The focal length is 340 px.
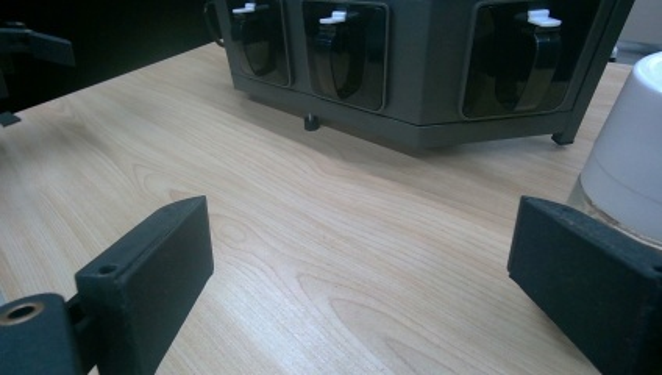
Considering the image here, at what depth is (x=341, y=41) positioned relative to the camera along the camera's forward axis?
27.0cm

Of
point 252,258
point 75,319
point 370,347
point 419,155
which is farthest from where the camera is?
point 419,155

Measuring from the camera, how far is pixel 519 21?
0.753ft

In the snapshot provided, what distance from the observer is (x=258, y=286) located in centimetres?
22.7

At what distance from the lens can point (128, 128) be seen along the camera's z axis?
0.433 meters

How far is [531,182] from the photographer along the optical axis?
283mm

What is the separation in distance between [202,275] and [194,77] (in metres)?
0.550

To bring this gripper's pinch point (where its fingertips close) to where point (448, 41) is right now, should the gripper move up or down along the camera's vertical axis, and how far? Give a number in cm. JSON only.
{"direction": "up", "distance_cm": 11.2}

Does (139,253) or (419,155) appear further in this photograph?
(419,155)

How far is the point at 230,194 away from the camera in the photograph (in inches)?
12.04

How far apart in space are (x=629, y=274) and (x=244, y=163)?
318mm

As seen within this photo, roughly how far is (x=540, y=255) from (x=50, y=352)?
100 mm

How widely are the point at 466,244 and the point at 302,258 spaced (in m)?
0.117

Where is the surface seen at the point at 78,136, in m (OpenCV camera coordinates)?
(-0.320, -0.065, 0.429)

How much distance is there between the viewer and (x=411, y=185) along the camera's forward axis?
0.974 feet

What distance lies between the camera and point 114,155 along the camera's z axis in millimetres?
384

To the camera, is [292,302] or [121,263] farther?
[292,302]

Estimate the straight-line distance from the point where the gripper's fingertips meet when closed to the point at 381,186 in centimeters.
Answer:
18.9

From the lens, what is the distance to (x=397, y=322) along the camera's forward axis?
0.656ft

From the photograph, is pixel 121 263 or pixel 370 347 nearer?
pixel 121 263

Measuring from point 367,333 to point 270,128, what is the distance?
0.878 ft

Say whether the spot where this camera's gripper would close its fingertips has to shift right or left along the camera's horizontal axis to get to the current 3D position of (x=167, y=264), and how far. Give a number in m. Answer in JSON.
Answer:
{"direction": "left", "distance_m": 0.044}

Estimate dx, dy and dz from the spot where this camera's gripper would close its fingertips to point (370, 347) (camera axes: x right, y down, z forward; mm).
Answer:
(14, 83, 77)

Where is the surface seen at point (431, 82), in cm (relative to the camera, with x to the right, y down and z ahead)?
(7.8, -8.1, 26.2)

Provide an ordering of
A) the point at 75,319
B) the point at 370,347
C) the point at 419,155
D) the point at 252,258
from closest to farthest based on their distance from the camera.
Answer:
the point at 75,319 → the point at 370,347 → the point at 252,258 → the point at 419,155

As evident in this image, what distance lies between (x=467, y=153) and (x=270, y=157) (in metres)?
0.194

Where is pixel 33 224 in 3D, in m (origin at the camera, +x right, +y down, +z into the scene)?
(-0.265, 0.033, 0.301)
